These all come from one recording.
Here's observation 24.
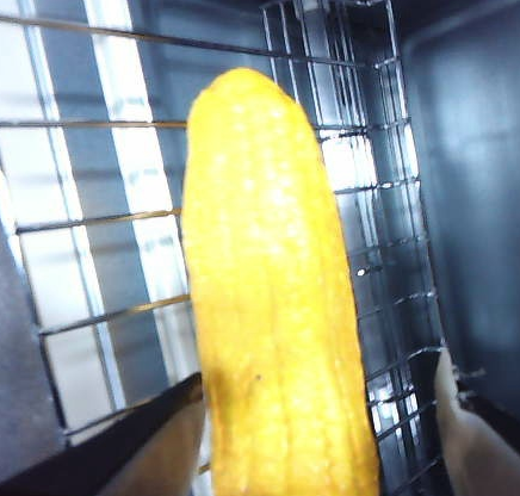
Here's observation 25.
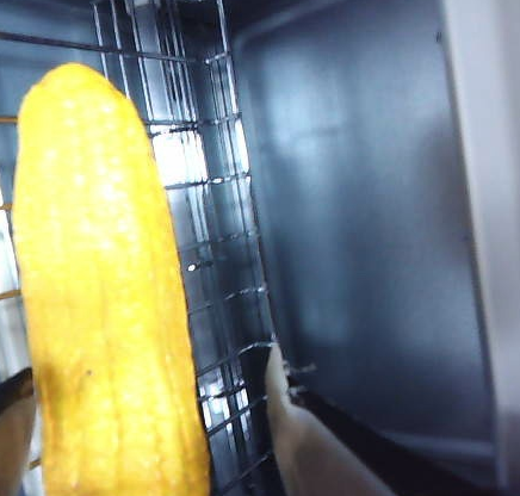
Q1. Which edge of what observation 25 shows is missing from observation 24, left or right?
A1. right

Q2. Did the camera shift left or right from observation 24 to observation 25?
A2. right

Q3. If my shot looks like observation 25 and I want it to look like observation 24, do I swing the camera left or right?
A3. left

